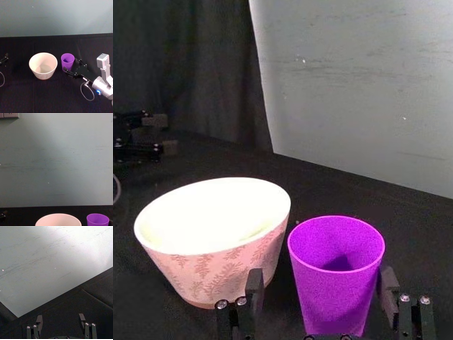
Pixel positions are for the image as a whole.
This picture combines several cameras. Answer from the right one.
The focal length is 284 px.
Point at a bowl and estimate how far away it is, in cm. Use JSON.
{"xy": [208, 236], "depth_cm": 30.9}
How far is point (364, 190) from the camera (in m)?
0.444
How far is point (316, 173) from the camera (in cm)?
50.7
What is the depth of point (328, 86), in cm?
81.8
